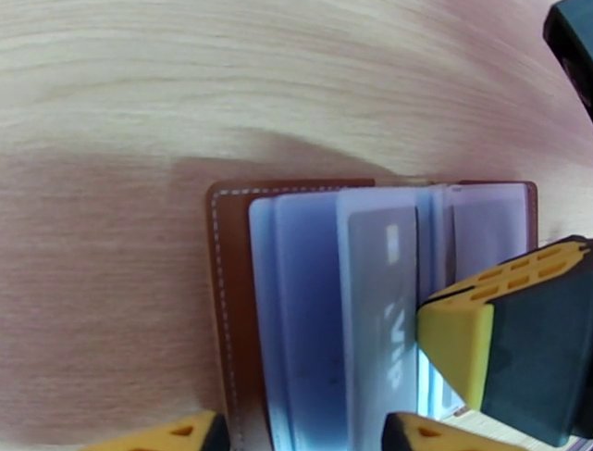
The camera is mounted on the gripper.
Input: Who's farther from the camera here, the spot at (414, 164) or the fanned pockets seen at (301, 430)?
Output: The spot at (414, 164) is deeper.
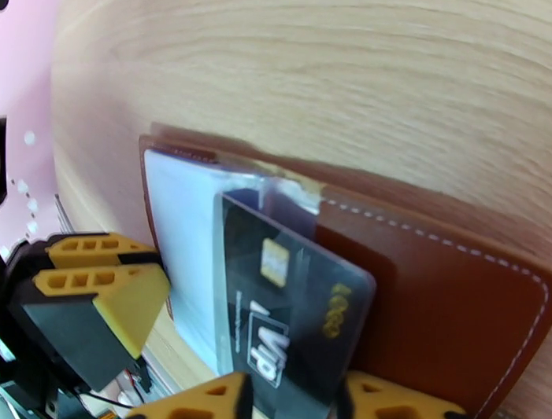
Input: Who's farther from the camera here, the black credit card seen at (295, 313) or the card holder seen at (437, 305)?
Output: The black credit card is deeper.
